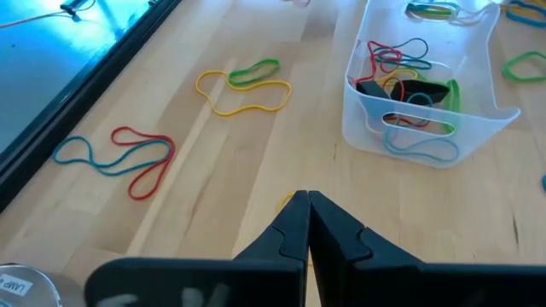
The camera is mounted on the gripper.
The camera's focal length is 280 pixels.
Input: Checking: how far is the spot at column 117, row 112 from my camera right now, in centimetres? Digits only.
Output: 34.7
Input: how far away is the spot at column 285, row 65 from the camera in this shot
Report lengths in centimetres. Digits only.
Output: 38.5
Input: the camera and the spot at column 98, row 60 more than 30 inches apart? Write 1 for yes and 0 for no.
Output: 0
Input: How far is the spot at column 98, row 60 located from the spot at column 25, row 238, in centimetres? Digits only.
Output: 24.7
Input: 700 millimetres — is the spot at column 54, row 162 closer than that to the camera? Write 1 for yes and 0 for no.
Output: 1
